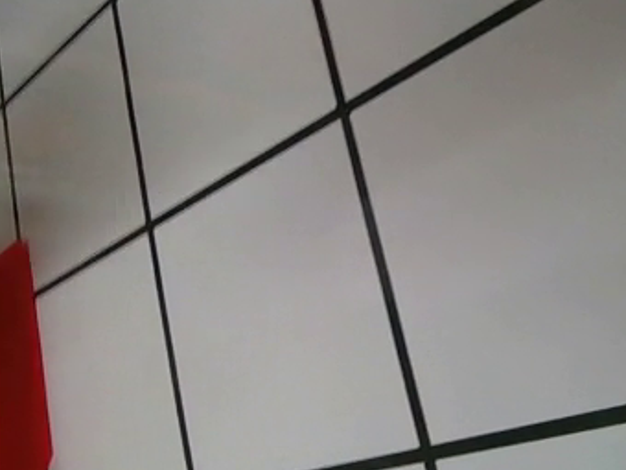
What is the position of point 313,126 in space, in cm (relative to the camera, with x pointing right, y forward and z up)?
(0.1, 22.4, 3.3)

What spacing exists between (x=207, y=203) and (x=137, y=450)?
0.322 feet

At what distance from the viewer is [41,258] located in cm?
33.2

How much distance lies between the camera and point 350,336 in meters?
0.209

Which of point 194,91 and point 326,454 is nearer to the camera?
point 326,454

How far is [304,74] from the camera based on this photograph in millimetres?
228

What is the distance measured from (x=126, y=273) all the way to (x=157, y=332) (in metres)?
0.030

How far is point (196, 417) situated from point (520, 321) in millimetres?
128

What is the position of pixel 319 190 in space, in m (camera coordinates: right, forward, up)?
(0.002, 0.221, 0.013)

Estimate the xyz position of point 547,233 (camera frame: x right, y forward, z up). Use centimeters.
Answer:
(5.6, 17.0, 0.0)

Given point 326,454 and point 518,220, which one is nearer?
point 518,220

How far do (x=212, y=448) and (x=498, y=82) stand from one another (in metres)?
0.152

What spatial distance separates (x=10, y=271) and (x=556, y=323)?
0.271 metres

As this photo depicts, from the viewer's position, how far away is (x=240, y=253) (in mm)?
243

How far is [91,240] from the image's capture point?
1.002ft

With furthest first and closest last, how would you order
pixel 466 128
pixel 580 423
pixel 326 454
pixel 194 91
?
pixel 194 91 → pixel 326 454 → pixel 466 128 → pixel 580 423

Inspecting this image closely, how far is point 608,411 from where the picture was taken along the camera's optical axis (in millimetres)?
158

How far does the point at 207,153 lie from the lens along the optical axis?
0.258m

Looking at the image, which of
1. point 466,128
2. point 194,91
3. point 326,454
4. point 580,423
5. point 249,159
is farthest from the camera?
point 194,91

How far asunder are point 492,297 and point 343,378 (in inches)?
2.12

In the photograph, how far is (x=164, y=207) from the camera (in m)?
0.272

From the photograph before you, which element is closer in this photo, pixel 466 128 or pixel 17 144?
pixel 466 128

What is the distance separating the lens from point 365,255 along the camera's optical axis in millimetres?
207
